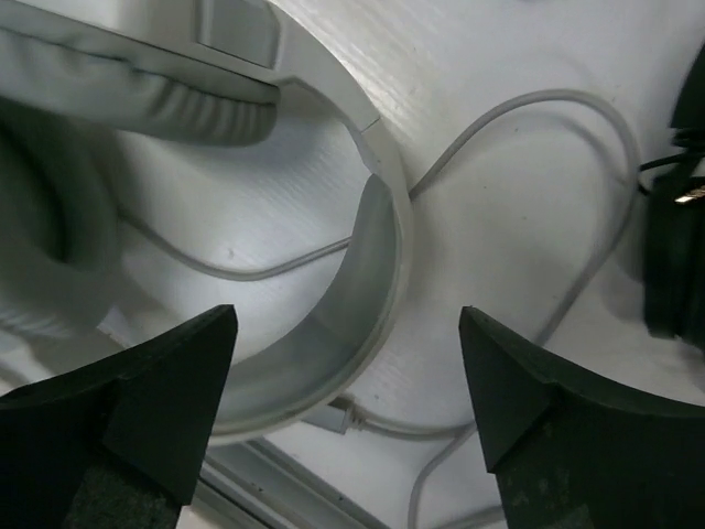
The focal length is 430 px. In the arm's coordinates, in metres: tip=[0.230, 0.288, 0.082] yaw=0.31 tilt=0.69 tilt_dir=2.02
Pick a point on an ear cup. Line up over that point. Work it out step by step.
Ear cup: at (62, 79)
Where the gripper would land: (357, 293)
Gap right in the picture ≈ -0.060 m
Gap up in the picture ≈ 0.070 m
Picture right, in the arm's axes = (cos(yaw), sin(yaw)) = (cos(0.31), sin(0.31)) = (0.952, 0.305)
Picture up, in the arm's axes = (-sin(yaw), cos(yaw)) = (-0.305, 0.952)
Move = gap right · picture right + gap up · picture up = -0.060 · (0.952, 0.305) + 0.070 · (-0.305, 0.952) = (-0.078, 0.048) m
New position = tip + move = (0.230, 0.288) + (-0.078, 0.048) = (0.152, 0.336) m
Length of the move = √((-0.078)² + 0.048²) = 0.092 m
Lined up already (within 0.02 m)? 0.092 ≥ 0.02, so no
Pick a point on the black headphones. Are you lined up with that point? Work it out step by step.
Black headphones: at (674, 243)
Where the gripper would land: (357, 293)
Gap right in the picture ≈ 0.107 m
Gap up in the picture ≈ 0.027 m
Picture right, in the arm's axes = (cos(yaw), sin(yaw)) = (cos(0.31), sin(0.31)) = (0.952, 0.305)
Picture up, in the arm's axes = (-sin(yaw), cos(yaw)) = (-0.305, 0.952)
Move = gap right · picture right + gap up · picture up = 0.107 · (0.952, 0.305) + 0.027 · (-0.305, 0.952) = (0.094, 0.058) m
New position = tip + move = (0.230, 0.288) + (0.094, 0.058) = (0.324, 0.346) m
Length of the move = √(0.094² + 0.058²) = 0.110 m
Lined up (within 0.02 m)? 0.110 ≥ 0.02, so no
